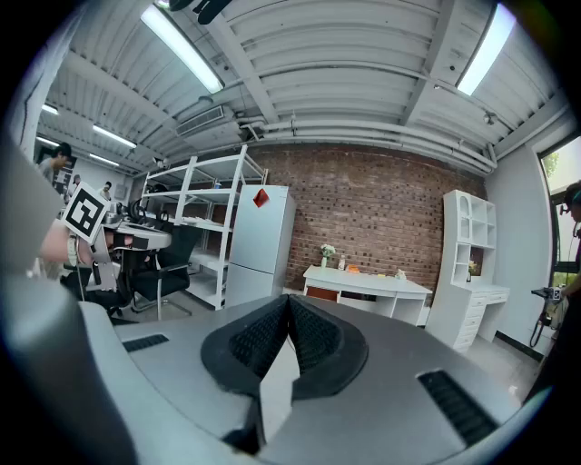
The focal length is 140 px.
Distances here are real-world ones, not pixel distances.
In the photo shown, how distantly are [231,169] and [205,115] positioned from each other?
1.045 metres

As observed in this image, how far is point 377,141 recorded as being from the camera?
1.472 m

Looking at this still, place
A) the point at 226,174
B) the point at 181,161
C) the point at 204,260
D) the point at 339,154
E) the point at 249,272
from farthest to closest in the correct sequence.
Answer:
the point at 181,161 > the point at 226,174 > the point at 339,154 > the point at 204,260 > the point at 249,272

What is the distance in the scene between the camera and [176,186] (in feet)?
8.750

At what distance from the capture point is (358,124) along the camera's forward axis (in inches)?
52.04

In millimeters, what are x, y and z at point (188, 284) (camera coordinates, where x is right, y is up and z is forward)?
(-1040, -556, 1160)

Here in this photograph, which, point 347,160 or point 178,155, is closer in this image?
point 347,160

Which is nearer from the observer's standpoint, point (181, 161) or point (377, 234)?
point (377, 234)

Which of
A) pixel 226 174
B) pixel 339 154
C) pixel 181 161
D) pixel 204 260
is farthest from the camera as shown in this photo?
pixel 181 161

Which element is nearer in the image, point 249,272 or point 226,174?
point 249,272

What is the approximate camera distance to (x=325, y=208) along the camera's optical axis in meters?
1.764

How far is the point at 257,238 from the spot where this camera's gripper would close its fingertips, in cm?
122.7

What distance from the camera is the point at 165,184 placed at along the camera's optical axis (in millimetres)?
2682

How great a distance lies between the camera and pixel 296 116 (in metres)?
1.769

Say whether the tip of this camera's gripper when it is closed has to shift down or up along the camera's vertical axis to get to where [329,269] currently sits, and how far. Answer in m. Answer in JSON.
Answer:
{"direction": "down", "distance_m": 0.410}

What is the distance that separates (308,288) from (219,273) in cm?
93.2

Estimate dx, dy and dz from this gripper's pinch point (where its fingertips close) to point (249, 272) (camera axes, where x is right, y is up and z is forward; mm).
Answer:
(-396, -356, 1177)

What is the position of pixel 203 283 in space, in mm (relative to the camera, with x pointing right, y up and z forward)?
(-1228, -761, 1691)

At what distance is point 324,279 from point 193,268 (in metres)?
2.314

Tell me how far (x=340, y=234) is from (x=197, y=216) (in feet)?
8.247

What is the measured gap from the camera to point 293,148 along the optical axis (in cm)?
196.2

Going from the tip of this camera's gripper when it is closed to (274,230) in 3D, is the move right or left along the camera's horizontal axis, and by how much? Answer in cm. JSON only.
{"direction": "left", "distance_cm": 13.9}

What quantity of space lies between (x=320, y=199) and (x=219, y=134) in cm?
202.1

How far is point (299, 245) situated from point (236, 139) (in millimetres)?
2059

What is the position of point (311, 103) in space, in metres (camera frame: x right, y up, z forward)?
(0.302, 1.791, 1.513)

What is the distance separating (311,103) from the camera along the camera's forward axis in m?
1.517

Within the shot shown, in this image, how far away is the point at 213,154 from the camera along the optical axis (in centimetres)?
241.7
